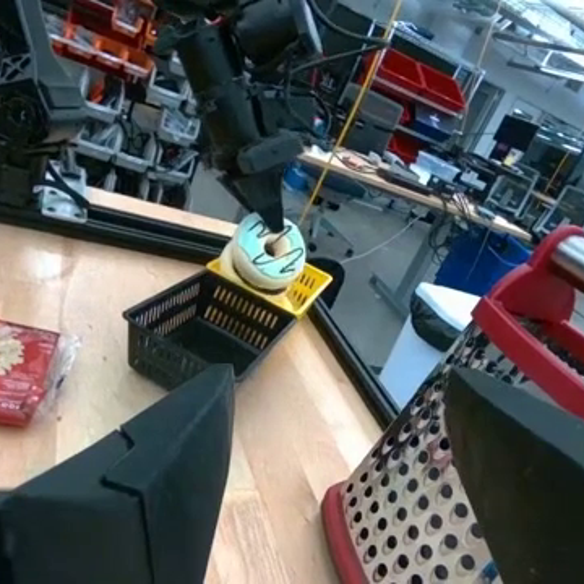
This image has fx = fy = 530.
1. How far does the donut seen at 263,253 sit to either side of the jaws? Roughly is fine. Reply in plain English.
To line the gripper up with the donut seen at 263,253, it needs to move 35 mm left.
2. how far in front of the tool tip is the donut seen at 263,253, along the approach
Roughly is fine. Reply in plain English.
Projected onto the approach axis, the distance from the fingertips to the donut seen at 263,253 comes to 426 mm.
